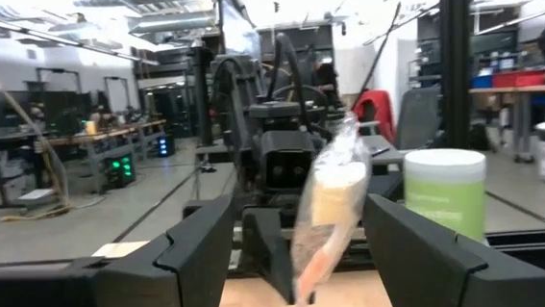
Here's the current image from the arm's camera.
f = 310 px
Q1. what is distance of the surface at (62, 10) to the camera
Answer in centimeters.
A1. 464

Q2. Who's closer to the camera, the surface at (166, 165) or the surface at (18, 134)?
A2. surface at (18, 134)

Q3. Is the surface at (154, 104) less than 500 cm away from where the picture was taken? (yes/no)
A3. no

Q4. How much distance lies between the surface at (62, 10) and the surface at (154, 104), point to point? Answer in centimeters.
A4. 208

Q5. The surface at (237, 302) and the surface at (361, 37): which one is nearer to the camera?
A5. surface at (237, 302)

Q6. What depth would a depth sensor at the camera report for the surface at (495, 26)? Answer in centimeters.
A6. 530

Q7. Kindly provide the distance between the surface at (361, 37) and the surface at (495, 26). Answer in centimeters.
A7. 221

